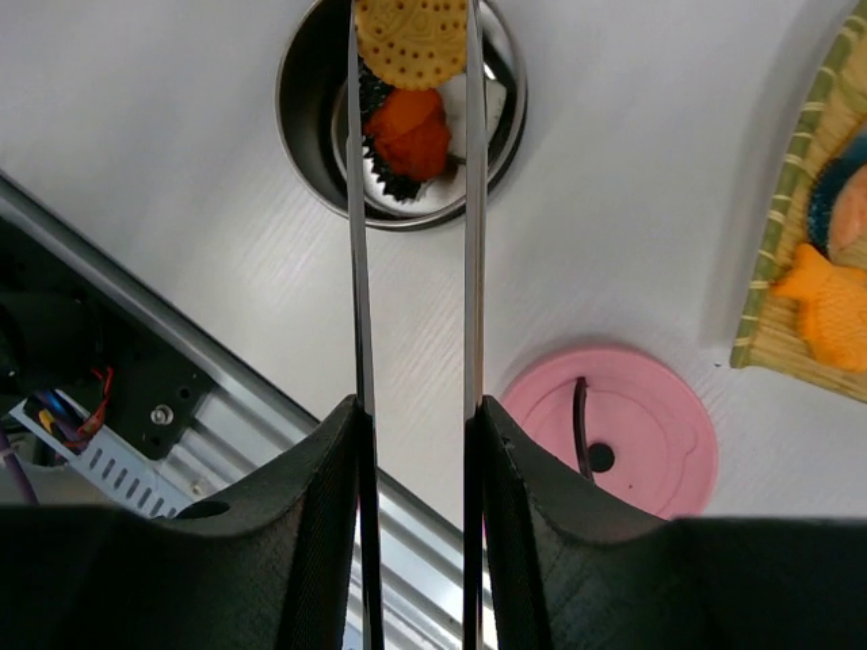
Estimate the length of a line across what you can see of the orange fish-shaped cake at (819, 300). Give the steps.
Real size ~ 5.1 cm
Edges: (819, 253), (819, 362)
Apparent size = 362 - 253 = 109 px
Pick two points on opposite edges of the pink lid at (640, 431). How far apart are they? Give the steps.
Real size ~ 11.2 cm
Edges: (538, 365), (714, 480)
Apparent size = sqrt((714 - 538)**2 + (480 - 365)**2) = 210 px
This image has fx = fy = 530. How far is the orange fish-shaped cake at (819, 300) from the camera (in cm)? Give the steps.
Depth = focal length * real size / apparent size = 530 * 5.1 / 109 = 24.8 cm
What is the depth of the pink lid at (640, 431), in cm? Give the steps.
Depth = focal length * real size / apparent size = 530 * 11.2 / 210 = 28.3 cm
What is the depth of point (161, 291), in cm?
34.4
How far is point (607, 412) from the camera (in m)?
0.290
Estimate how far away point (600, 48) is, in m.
0.281
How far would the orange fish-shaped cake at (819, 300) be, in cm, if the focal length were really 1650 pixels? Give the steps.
Depth = focal length * real size / apparent size = 1650 * 5.1 / 109 = 77.2 cm
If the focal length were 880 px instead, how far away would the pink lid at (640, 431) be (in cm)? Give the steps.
Depth = focal length * real size / apparent size = 880 * 11.2 / 210 = 46.9 cm
